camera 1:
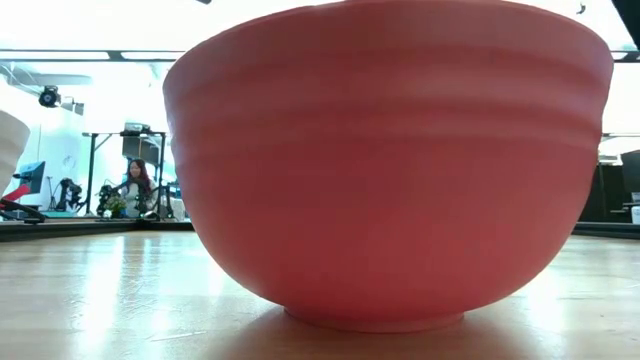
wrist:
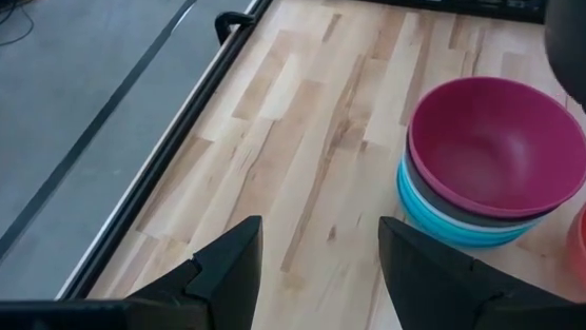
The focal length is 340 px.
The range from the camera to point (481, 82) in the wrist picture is 35.3 cm.
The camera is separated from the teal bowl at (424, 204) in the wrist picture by 33.7 cm.
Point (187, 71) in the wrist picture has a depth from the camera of 192.2 cm.
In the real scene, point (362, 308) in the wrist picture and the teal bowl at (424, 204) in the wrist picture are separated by 15.3 cm, point to point.
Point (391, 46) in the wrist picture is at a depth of 61.1 cm.
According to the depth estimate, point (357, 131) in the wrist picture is 52.8 cm from the camera.
